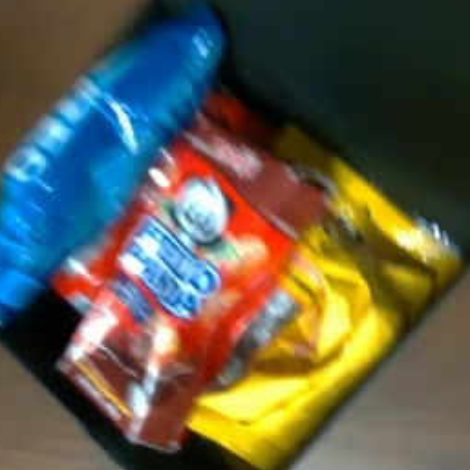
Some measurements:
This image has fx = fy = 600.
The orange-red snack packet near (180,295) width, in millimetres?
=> 89 millimetres
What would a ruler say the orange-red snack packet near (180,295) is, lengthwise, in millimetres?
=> About 141 millimetres, I think.
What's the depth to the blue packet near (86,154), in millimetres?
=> Maybe 266 millimetres.
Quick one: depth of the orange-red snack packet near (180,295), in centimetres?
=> About 26.2 centimetres from the camera.
